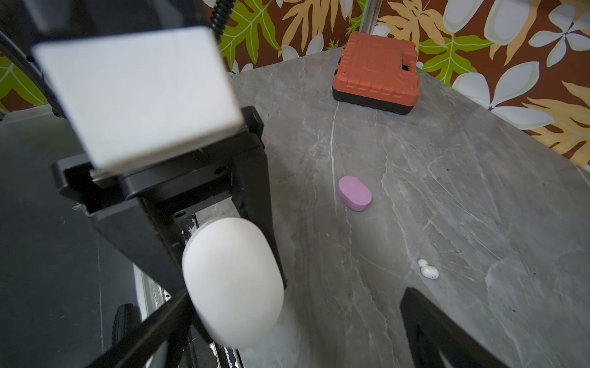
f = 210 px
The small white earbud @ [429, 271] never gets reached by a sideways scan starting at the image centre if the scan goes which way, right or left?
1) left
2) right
1
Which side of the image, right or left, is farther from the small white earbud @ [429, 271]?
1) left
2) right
1
